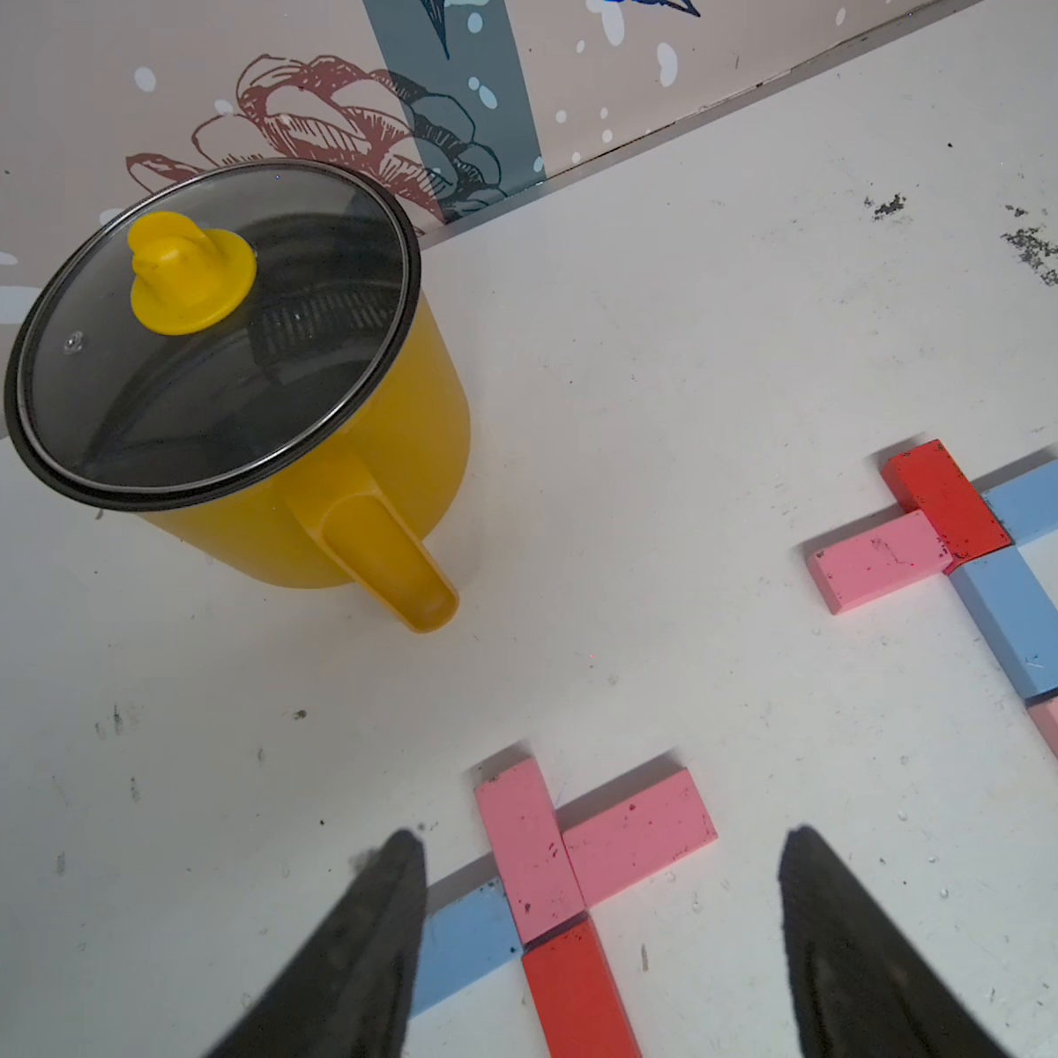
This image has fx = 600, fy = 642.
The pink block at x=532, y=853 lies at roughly 0.25m from the camera.
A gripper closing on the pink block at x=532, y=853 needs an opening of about 0.03m.
